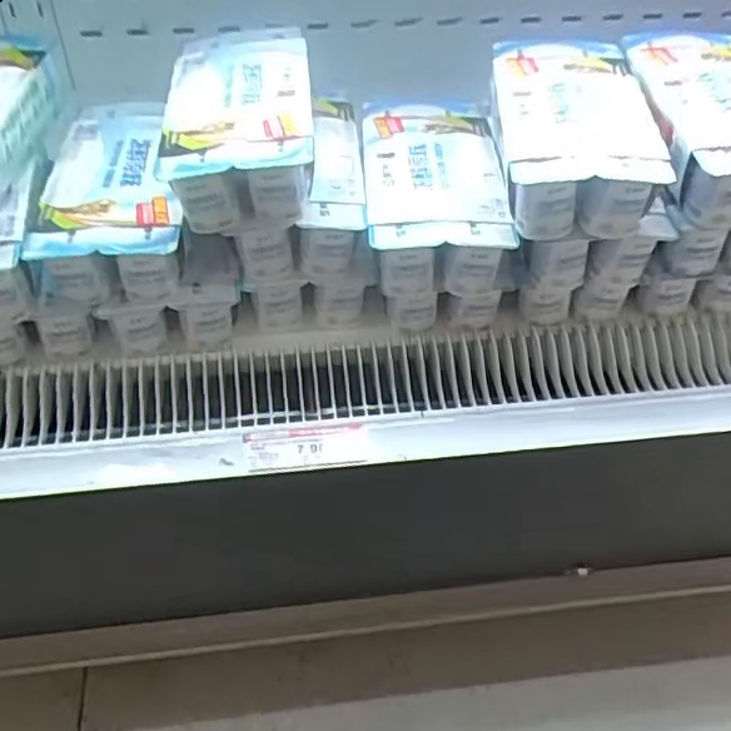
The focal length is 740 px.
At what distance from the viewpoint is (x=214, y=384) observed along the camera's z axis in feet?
2.281

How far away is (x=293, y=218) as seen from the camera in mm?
625

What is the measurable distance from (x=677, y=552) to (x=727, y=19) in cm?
77.7

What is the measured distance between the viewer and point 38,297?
0.637 metres

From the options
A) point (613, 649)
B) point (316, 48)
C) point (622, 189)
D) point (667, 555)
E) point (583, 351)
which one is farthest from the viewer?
point (316, 48)

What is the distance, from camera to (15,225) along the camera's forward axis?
0.618 m

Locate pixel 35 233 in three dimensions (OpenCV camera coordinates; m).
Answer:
(-0.276, -0.110, 0.622)

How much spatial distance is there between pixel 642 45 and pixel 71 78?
753 millimetres

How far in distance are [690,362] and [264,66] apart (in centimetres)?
49.6

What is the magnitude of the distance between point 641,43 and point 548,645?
729mm

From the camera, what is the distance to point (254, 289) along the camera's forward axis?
2.221 ft

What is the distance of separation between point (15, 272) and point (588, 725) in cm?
82.1

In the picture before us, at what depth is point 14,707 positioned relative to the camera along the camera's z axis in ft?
3.142

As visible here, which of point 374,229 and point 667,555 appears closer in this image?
point 374,229

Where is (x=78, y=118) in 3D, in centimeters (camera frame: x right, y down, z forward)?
(-28.7, -24.7, 74.4)

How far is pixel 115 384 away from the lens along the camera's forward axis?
0.667 metres

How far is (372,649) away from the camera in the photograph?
0.982 metres

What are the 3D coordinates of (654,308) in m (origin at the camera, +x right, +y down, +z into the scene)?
(0.285, -0.056, 0.734)

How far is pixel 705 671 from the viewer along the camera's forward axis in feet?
3.212

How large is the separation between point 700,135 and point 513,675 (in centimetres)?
70.6

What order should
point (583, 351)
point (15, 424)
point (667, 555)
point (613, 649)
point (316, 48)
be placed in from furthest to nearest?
point (316, 48) → point (613, 649) → point (667, 555) → point (583, 351) → point (15, 424)

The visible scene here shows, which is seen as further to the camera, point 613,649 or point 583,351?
point 613,649

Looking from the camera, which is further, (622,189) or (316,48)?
(316,48)
